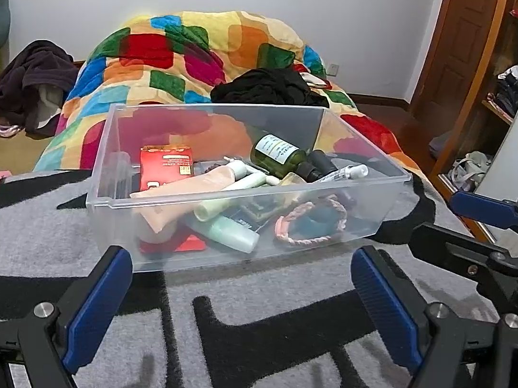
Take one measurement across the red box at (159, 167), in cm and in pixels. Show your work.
Actual size ≈ 5.0 cm
Opposite edges: (141, 168), (190, 167)
Size in the image = √((190 - 141)² + (168 - 167)²) = 49 px
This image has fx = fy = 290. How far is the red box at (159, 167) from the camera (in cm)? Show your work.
Depth = focal length · actual size / size in the image = 290 · 5.0 / 49 = 29.6 cm
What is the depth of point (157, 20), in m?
0.83
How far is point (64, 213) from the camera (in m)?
0.22
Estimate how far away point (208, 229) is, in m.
0.19
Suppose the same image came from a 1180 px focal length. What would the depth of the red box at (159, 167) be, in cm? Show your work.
Depth = focal length · actual size / size in the image = 1180 · 5.0 / 49 = 120.4 cm
